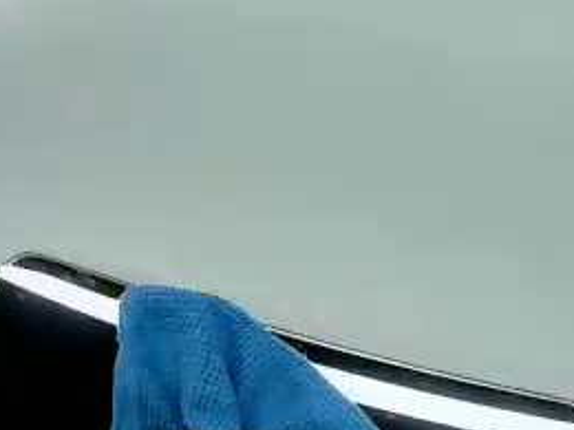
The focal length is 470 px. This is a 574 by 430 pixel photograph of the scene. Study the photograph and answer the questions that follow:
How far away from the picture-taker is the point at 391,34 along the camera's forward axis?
0.212 metres

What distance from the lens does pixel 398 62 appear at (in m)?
0.201

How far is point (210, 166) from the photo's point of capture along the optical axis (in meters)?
0.180

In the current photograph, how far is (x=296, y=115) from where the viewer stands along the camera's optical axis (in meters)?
0.190

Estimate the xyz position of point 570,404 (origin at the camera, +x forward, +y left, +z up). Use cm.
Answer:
(12.2, -9.6, -5.8)

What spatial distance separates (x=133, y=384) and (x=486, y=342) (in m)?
0.110

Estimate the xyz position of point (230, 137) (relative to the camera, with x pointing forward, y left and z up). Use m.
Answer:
(0.186, 0.022, 0.031)

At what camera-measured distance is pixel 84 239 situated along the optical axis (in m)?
0.167

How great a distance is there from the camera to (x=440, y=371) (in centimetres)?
13.4

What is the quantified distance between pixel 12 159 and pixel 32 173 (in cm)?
1.8

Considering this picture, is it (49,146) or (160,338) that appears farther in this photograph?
(49,146)

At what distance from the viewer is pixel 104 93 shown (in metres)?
0.206

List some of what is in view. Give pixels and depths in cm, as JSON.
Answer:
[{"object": "blue cloth", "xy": [219, 378], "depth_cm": 11.0}]

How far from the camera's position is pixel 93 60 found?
0.221 metres

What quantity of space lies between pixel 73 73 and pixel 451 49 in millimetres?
191

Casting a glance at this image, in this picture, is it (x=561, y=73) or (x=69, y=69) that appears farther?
(x=69, y=69)

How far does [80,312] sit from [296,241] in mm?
80

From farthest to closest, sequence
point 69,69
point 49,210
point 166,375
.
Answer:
1. point 69,69
2. point 49,210
3. point 166,375
